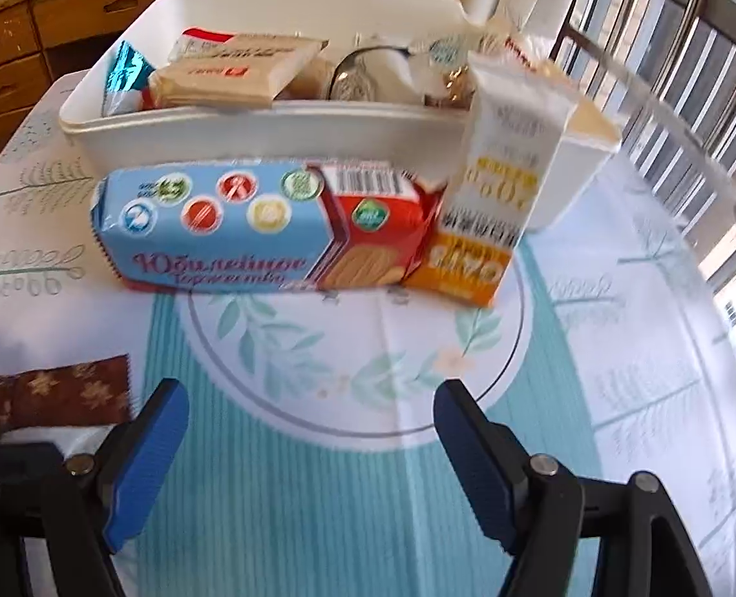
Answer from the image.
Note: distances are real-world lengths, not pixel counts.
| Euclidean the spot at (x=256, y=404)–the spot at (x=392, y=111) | 14.1 centimeters |
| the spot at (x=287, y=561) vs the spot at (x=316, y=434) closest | the spot at (x=287, y=561) |
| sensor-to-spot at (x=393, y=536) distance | 14.6 centimeters |
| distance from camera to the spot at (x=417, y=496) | 15.7 centimeters |
